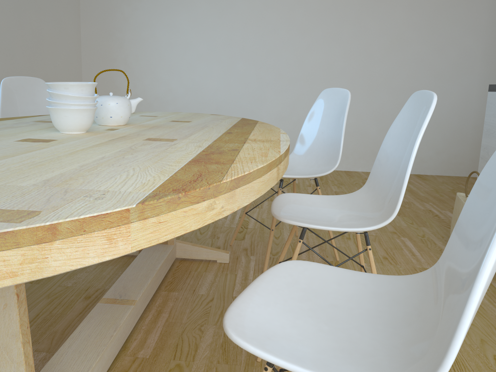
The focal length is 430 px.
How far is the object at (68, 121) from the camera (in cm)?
135.8
